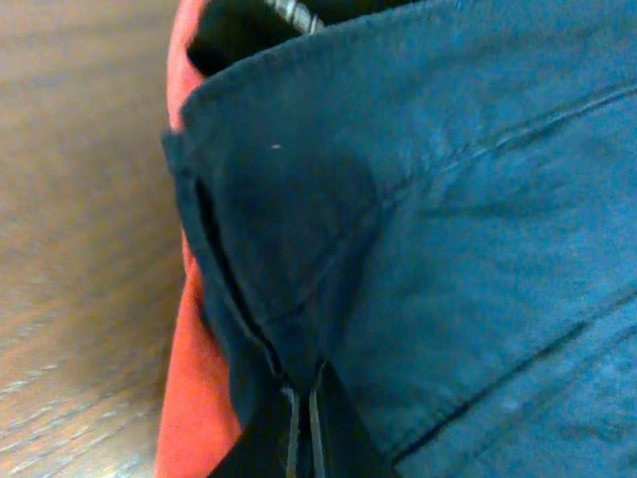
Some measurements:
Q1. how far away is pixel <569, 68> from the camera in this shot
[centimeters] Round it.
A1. 18 cm.

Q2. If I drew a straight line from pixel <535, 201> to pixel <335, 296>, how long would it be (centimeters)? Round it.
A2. 9 cm or so.

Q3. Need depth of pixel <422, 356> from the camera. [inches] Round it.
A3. The depth is 6 in.

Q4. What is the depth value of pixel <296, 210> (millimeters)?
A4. Pixel <296, 210> sits about 142 mm away.

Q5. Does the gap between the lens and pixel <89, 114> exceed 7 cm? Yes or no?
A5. Yes.

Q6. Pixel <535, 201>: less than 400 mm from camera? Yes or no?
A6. Yes.

